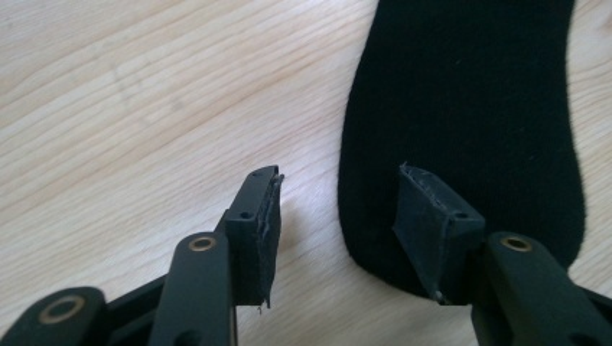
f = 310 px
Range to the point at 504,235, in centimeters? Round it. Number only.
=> 7
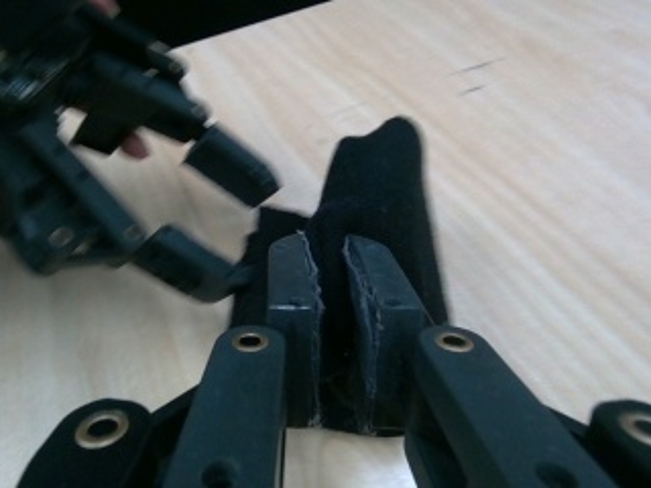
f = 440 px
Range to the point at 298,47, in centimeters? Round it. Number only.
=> 32
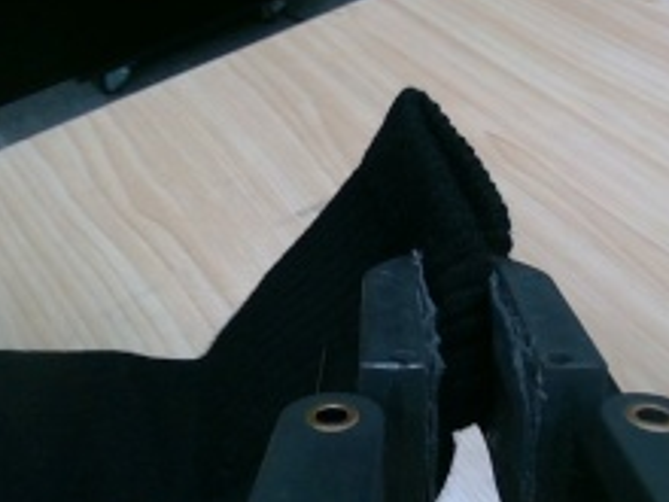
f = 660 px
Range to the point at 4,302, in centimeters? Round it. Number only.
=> 30
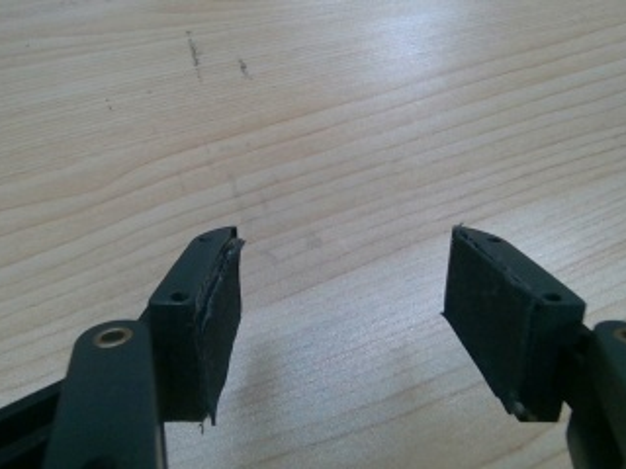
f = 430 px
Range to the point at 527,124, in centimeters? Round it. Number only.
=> 18
